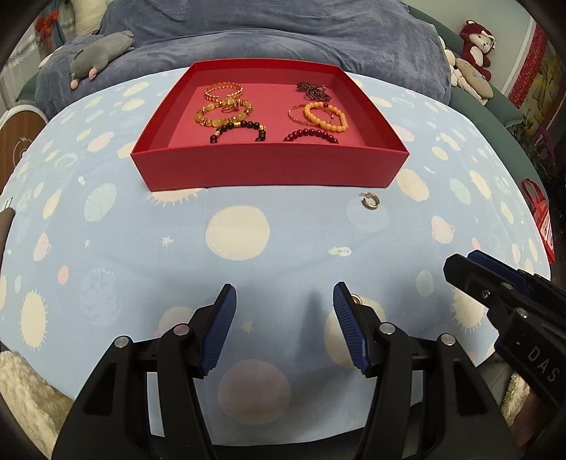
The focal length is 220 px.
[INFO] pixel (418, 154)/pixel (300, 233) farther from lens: Pixel (418, 154).
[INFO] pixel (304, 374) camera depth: 12 cm.
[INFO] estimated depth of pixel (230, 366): 12 cm.
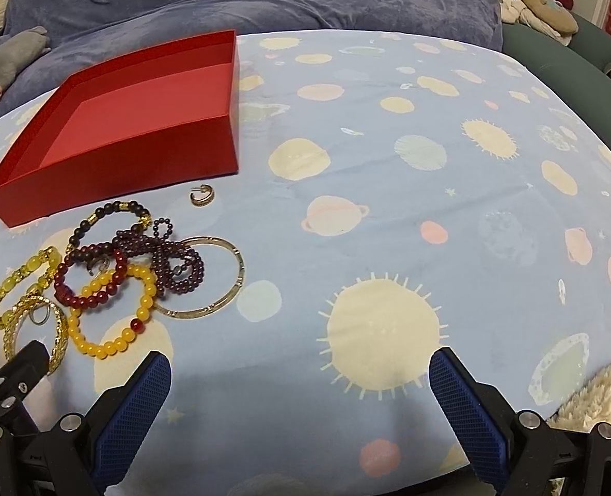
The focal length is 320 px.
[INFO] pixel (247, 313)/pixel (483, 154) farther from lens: Pixel (483, 154).
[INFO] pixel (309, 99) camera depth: 29 cm.
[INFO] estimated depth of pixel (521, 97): 35 cm.
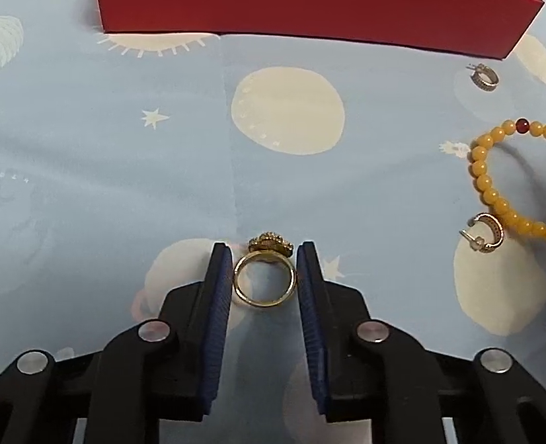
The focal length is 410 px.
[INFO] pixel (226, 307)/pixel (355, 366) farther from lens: Pixel (226, 307).
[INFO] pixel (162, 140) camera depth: 15 cm.
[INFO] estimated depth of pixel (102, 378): 7 cm.
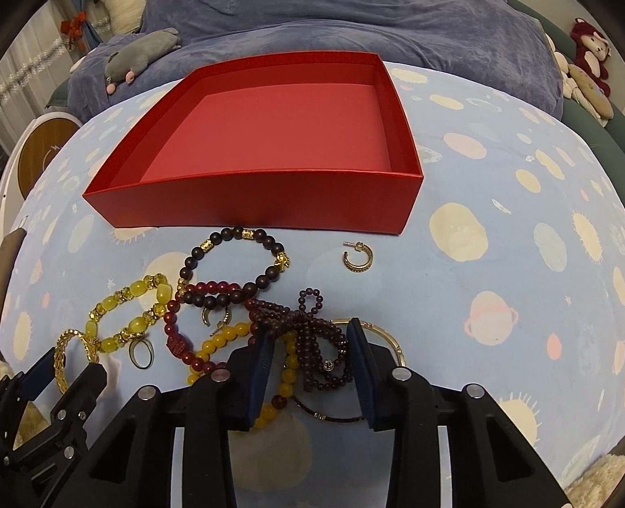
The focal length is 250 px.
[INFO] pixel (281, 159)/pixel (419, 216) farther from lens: Pixel (281, 159).
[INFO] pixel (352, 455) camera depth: 9 cm.
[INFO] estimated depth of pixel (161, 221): 16 cm.
